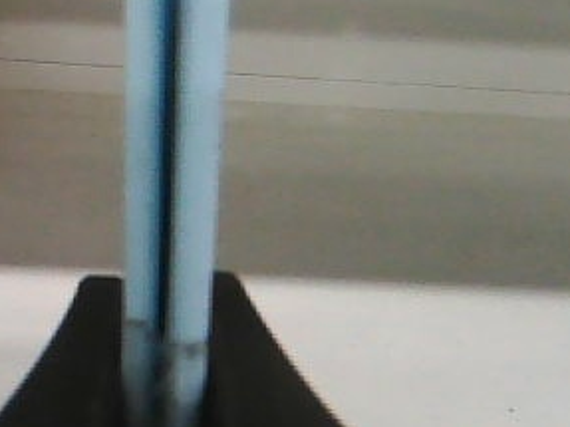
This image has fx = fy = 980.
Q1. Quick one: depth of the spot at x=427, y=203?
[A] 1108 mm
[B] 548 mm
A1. B

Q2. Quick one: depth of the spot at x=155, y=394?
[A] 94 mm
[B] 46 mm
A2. A

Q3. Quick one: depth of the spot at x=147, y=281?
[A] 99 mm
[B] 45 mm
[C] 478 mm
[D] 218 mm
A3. A

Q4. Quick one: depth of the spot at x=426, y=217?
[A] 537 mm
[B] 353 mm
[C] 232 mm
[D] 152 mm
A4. A

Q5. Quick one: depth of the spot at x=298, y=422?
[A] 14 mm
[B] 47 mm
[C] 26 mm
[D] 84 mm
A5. D

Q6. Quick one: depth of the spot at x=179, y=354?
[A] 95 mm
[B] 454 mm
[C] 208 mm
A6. A

